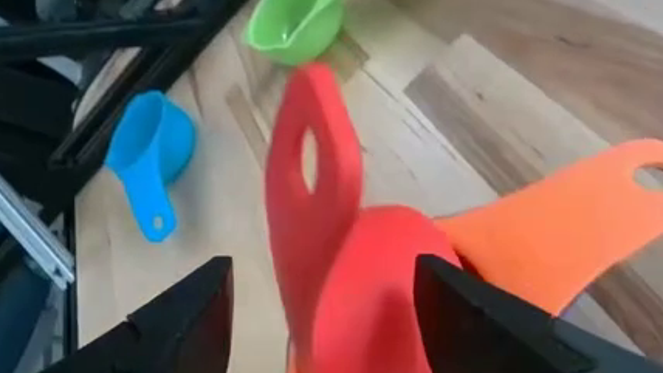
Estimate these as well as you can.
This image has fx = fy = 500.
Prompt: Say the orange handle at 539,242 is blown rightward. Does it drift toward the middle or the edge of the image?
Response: the edge

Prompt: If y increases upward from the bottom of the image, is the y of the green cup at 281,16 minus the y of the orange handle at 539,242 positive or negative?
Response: positive

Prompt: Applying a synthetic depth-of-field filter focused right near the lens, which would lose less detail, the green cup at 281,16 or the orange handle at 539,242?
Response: the orange handle

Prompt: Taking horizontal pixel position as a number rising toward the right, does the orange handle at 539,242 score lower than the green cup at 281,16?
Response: no

